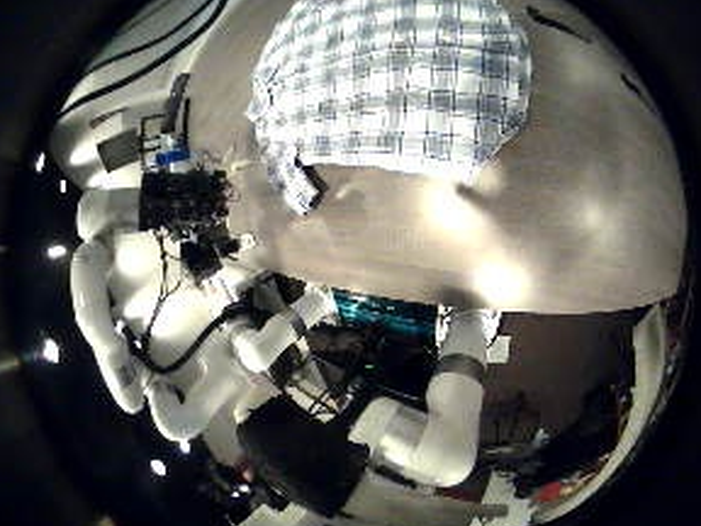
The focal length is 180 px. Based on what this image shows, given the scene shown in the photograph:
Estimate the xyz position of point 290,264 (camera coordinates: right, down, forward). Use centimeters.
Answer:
(-16.8, 0.3, 50.7)

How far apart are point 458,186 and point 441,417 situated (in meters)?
0.312

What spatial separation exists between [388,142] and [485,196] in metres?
0.150

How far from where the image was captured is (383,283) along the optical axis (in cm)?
34.8

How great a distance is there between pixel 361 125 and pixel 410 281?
26.5cm

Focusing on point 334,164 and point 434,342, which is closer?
point 334,164

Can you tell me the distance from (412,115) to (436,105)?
35mm

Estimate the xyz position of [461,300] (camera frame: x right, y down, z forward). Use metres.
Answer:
(0.181, 0.062, 0.269)

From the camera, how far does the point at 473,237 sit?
0.224 meters

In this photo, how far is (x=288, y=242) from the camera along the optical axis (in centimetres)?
47.1

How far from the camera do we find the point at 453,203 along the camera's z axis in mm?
222

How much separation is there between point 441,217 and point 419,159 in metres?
0.087

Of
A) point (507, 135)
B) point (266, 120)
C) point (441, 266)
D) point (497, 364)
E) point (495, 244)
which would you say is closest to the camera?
point (507, 135)

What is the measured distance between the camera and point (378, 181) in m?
0.272

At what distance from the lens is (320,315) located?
0.578m

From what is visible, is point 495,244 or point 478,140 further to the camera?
point 495,244

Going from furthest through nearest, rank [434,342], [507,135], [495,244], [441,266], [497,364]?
1. [497,364]
2. [434,342]
3. [441,266]
4. [495,244]
5. [507,135]

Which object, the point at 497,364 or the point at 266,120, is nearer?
the point at 266,120

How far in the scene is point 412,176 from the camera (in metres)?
0.240

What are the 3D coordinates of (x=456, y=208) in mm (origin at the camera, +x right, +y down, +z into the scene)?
(144, -75, 223)

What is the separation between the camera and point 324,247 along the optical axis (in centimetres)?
40.0

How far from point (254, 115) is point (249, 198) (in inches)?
9.49

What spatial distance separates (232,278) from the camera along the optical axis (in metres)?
1.899
